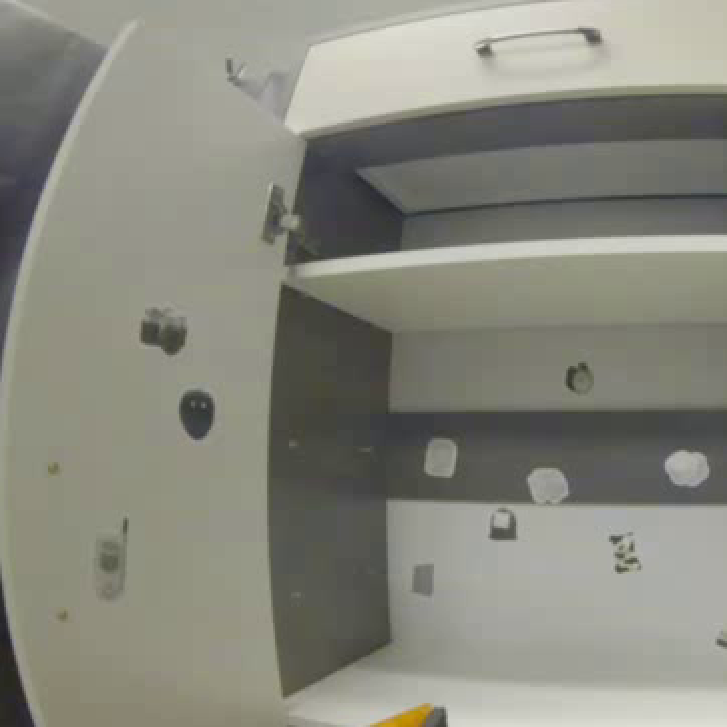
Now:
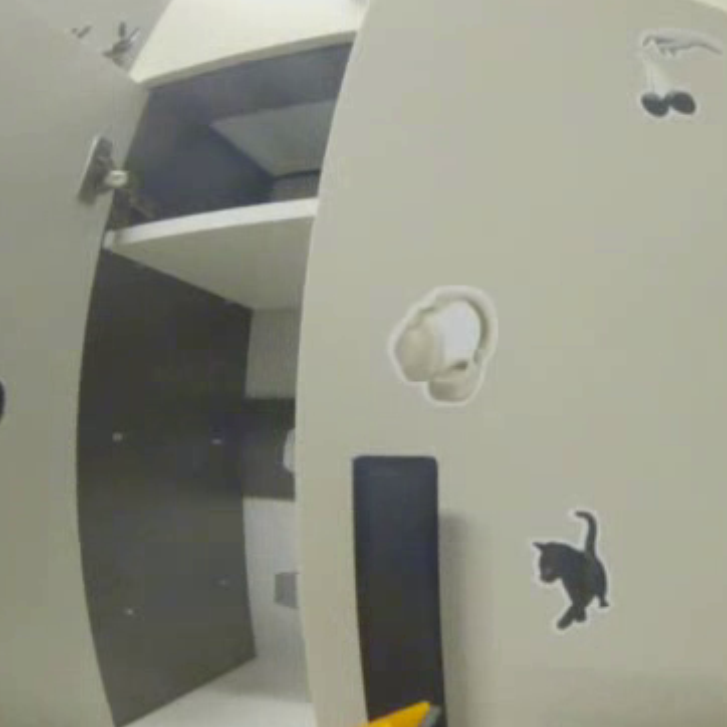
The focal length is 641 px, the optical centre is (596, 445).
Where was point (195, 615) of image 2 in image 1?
[345, 600]
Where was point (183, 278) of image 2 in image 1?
[339, 306]
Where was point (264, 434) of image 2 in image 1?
[404, 443]
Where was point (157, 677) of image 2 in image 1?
[316, 654]
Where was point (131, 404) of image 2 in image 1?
[303, 415]
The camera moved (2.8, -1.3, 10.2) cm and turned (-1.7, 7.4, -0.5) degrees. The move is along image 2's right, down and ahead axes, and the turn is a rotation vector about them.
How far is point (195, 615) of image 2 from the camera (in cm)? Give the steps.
Match in image 1: (345, 600)
Lens distortion: too large to triangulate
Estimated depth ≈ 52.4 cm
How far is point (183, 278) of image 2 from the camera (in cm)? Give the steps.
Match in image 1: (339, 306)
Lens distortion: too large to triangulate
Estimated depth ≈ 47.5 cm
